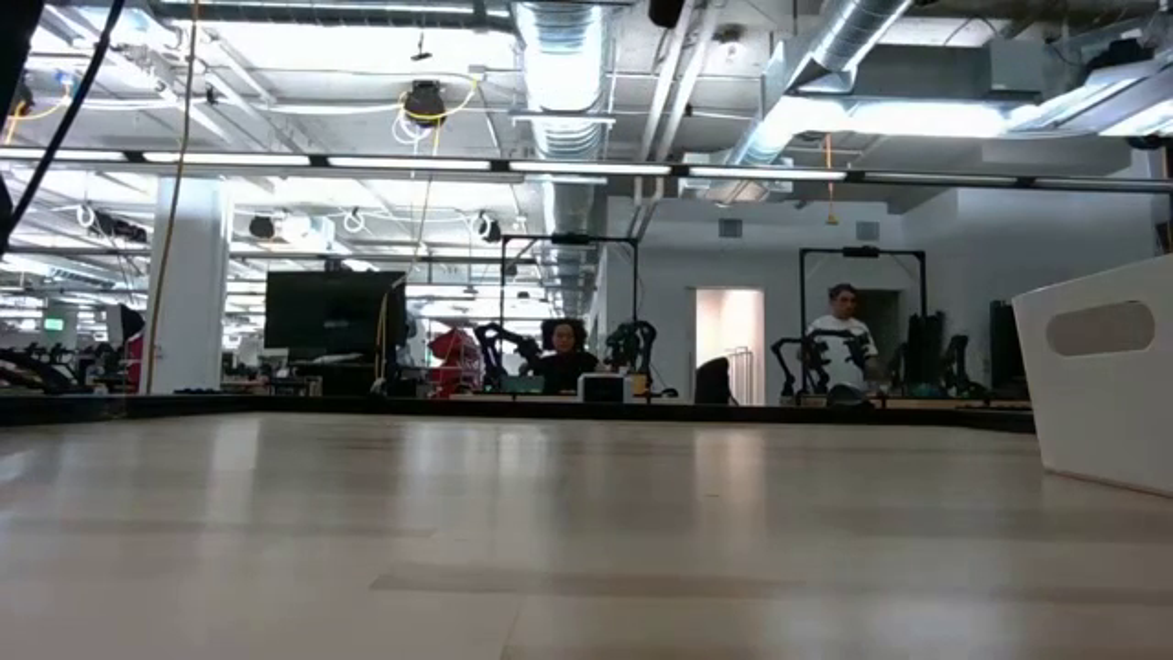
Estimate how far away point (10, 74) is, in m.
0.391
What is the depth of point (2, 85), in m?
0.389
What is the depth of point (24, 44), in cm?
39.6
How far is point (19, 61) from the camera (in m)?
0.395
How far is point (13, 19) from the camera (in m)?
0.386
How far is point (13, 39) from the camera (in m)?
0.389
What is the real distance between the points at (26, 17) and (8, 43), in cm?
2.2
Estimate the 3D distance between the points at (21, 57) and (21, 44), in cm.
0.8
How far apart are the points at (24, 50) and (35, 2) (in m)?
0.032
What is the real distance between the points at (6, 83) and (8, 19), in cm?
4.0
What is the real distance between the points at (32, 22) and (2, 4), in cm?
1.8
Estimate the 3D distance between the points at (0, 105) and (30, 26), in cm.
5.6
